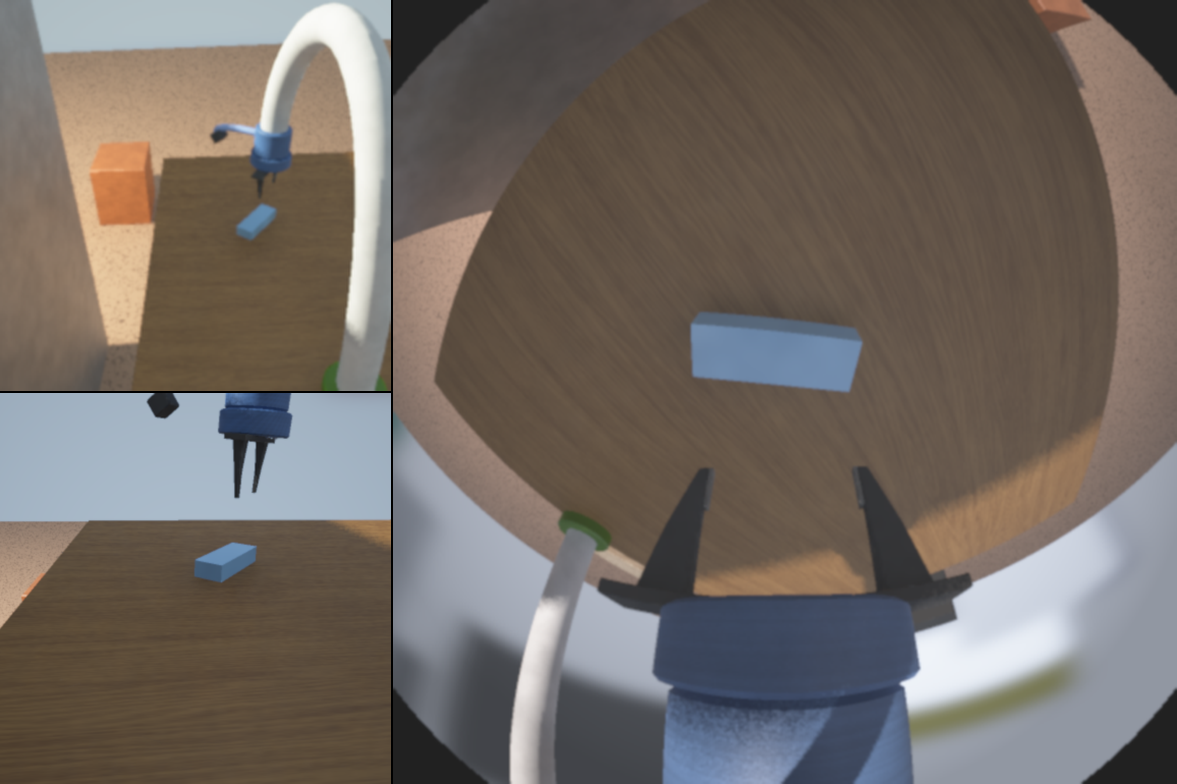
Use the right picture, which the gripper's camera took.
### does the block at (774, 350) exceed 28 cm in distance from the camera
no

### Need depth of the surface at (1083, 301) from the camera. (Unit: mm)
169 mm

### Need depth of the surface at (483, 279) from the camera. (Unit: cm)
15.9 cm

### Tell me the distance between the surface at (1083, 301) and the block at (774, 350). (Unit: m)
0.278 m

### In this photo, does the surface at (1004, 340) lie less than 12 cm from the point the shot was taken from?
no

